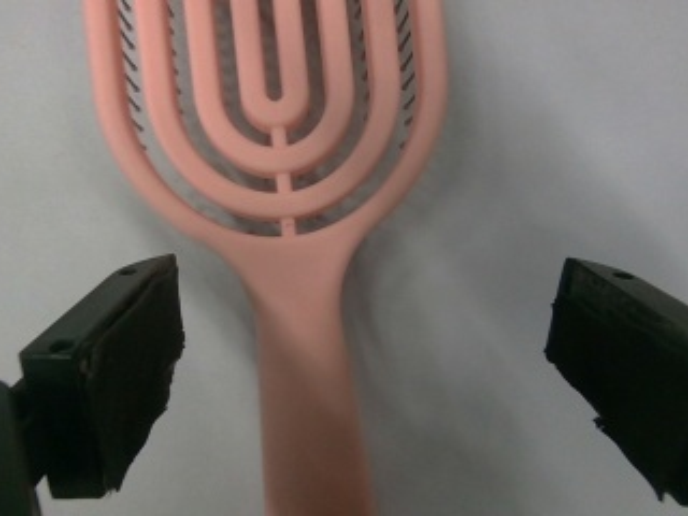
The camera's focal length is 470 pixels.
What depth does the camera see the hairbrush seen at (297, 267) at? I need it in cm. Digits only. 11
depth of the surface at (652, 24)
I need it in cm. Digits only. 14
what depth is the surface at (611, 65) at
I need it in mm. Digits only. 138
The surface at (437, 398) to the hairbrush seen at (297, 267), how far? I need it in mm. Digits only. 59
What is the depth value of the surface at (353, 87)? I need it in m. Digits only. 0.10
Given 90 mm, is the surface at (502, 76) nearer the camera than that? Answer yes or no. no
